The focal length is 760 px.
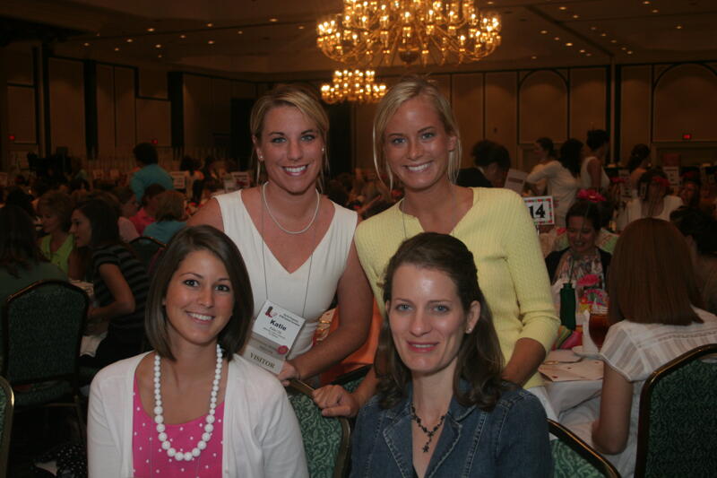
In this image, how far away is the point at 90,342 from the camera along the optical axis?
180 inches

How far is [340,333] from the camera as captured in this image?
2301 millimetres

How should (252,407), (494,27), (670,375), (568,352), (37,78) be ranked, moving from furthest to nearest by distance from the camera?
(37,78)
(494,27)
(568,352)
(670,375)
(252,407)

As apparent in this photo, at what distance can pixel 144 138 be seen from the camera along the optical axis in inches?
682

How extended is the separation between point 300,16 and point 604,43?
22.4 feet

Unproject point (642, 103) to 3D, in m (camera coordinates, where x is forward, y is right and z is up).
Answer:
(17.77, 6.66, 3.18)

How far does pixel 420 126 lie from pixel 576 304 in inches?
90.7

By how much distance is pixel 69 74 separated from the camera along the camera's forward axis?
15266 millimetres

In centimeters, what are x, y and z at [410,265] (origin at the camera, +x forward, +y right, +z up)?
(163, 11, -6)

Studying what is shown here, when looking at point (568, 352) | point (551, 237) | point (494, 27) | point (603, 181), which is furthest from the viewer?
point (494, 27)

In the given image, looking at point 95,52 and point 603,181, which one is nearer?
point 603,181

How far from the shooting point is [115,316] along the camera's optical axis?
13.9 feet

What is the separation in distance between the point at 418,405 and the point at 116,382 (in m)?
0.76

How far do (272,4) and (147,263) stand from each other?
258 inches

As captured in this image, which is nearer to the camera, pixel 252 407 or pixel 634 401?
pixel 252 407

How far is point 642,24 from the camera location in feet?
44.5

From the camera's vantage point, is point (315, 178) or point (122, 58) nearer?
point (315, 178)

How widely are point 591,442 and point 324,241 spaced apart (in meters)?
1.23

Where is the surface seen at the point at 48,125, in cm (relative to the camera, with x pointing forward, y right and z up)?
(1475, -604, 222)

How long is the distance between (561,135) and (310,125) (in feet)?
56.5

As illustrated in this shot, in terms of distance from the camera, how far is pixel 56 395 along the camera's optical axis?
414 cm

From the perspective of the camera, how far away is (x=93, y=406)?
1.84 metres

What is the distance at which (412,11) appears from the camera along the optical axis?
8562mm
